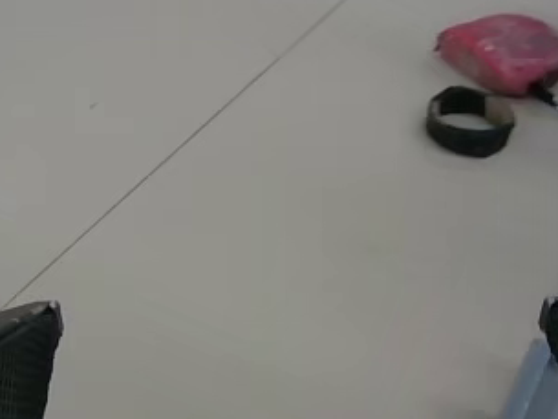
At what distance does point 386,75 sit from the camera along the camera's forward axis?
40.7 centimetres

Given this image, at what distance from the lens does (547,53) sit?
0.402 m

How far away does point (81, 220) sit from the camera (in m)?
0.317

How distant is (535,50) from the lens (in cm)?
40.4

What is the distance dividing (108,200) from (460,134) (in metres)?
0.168

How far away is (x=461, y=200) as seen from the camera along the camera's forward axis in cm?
33.3

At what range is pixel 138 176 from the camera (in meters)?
0.340

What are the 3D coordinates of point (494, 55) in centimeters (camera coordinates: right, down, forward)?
(11.5, -8.2, 39.9)

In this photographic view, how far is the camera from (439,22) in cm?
45.3

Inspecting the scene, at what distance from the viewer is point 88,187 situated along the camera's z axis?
33.3 centimetres

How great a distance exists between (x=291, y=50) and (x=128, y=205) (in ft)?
0.504

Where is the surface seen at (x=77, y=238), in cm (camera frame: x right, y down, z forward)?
(-8.8, 1.3, 30.9)

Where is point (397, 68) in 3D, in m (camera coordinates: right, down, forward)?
(0.065, -0.078, 0.413)

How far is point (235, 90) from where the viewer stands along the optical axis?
1.291 ft
